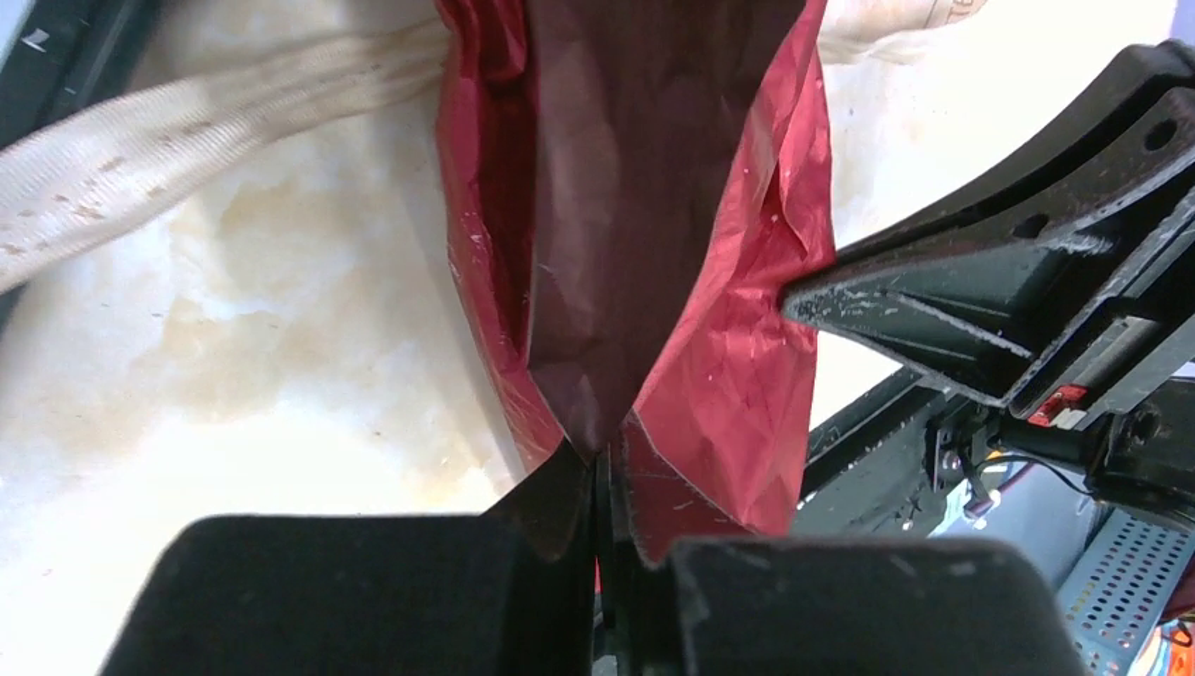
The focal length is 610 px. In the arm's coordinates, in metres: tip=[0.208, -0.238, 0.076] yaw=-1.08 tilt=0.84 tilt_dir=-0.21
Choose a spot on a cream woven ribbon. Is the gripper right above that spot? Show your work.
Cream woven ribbon: at (117, 162)
Spot straight below the gripper: (493, 356)
Error right in the image ≈ -0.087 m
Error up in the image ≈ 0.059 m
Image right, in the arm's axes = (cos(yaw), sin(yaw)) = (cos(-1.08), sin(-1.08)) = (0.471, -0.882)
Image up, in the arm's axes = (-sin(yaw), cos(yaw)) = (0.882, 0.471)
Move = error right × image right + error up × image up = -0.087 × (0.471, -0.882) + 0.059 × (0.882, 0.471) = (0.011, 0.105) m
Target = tip + move = (0.208, -0.238) + (0.011, 0.105) = (0.219, -0.133) m
Distance to move = √(0.011² + 0.105²) = 0.106 m
Lined up (within 0.02 m)? 0.106 ≥ 0.02, so no
